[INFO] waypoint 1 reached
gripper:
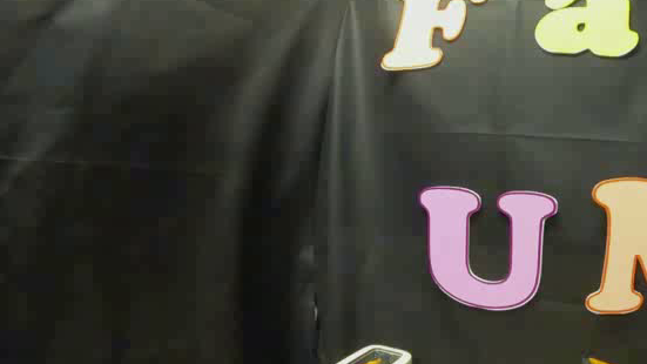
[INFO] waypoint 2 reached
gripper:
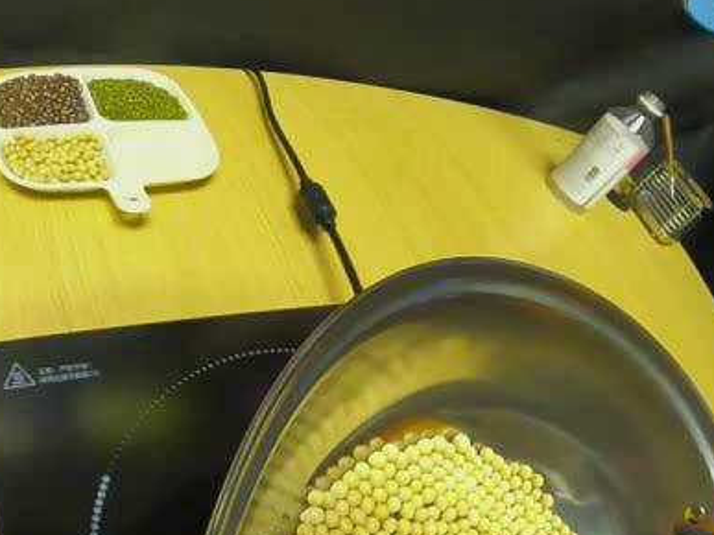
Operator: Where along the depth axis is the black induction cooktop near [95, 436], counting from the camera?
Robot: 209 mm, roughly.
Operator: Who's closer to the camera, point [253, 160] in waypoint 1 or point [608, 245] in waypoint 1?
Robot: The nearer one is point [608, 245] in waypoint 1.
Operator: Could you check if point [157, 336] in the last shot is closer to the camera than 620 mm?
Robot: Yes.
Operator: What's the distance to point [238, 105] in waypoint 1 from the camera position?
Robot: I'd say 807 mm.
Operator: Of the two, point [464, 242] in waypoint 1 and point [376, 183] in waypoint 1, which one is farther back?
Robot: Probably point [376, 183] in waypoint 1.
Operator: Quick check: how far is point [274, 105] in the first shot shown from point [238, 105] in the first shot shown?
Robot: 103 mm
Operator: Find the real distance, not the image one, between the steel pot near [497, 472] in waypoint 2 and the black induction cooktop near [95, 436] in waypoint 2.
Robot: They're about 181 mm apart.
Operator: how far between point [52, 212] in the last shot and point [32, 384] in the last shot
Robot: Close to 166 mm.
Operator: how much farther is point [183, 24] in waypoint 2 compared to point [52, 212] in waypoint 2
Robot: Close to 133 mm.
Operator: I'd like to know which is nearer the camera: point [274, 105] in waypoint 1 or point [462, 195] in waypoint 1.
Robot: Point [462, 195] in waypoint 1, I think.
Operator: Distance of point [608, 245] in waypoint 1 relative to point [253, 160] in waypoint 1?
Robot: Roughly 759 mm.
